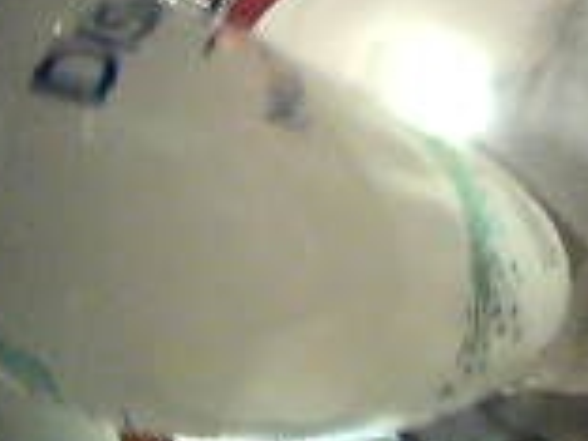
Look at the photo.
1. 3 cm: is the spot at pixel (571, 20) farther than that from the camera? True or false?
true
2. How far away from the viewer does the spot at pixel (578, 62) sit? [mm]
47 mm
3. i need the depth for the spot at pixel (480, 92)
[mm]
80 mm
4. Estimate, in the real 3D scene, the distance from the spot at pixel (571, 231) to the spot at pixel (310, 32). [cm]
23.8 cm
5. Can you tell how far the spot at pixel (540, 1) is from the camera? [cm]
5.4 cm
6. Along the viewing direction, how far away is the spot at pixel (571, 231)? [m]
0.054 m
